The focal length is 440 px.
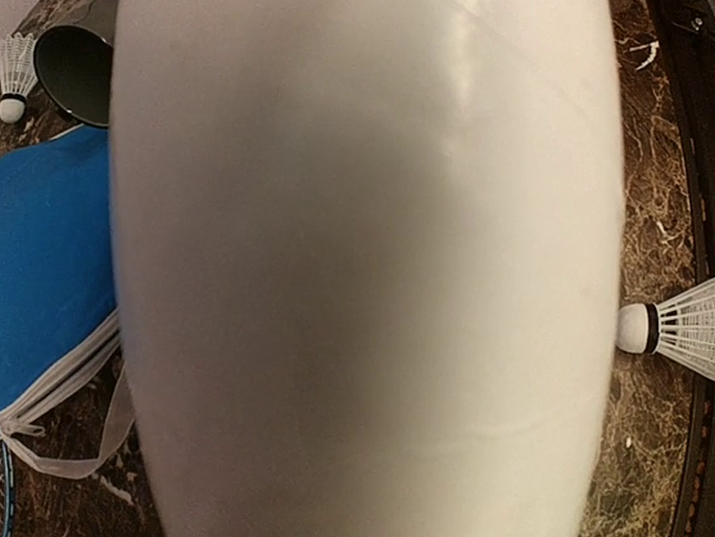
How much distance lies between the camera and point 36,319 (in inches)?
8.09

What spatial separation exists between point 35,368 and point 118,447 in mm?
66

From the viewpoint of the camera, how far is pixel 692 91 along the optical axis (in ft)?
0.862

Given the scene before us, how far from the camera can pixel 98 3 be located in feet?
0.722

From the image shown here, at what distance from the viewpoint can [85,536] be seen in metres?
0.195

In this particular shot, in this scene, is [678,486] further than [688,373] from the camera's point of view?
No

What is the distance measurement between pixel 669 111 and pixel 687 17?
144 millimetres

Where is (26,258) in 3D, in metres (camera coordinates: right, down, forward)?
(-0.202, -0.005, 0.216)

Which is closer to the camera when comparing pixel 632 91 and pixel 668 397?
pixel 668 397

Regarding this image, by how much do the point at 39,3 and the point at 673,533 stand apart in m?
0.793

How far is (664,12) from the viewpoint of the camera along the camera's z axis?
0.291 metres

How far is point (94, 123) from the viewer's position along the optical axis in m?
0.271

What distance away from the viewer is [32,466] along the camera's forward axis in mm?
210

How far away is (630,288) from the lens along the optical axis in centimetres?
22.0

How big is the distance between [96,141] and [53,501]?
23.7 cm

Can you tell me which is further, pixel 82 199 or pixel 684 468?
pixel 82 199

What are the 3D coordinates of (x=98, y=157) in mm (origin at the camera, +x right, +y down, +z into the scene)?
(-163, -69, 238)

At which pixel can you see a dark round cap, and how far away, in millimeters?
(75, 72), 250 millimeters
